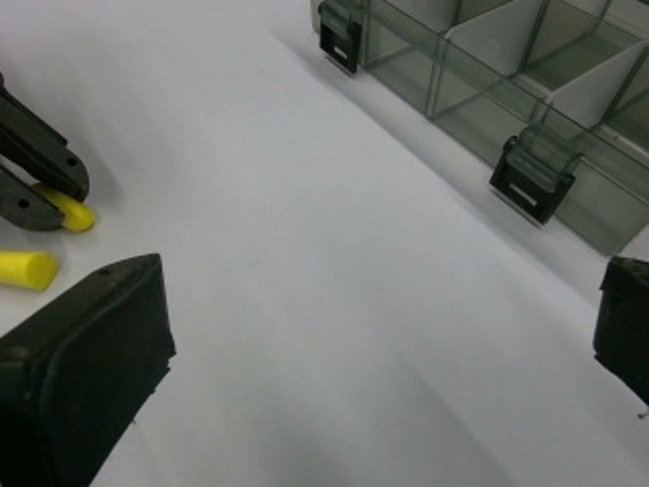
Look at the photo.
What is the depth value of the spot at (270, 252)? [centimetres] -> 16.3 centimetres
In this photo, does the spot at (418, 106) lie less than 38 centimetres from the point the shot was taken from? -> yes
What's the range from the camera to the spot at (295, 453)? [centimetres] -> 12.5 centimetres
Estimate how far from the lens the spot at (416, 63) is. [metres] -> 0.186 metres
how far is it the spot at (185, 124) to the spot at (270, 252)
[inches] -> 3.3 inches
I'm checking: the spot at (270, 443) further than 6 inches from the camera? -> no
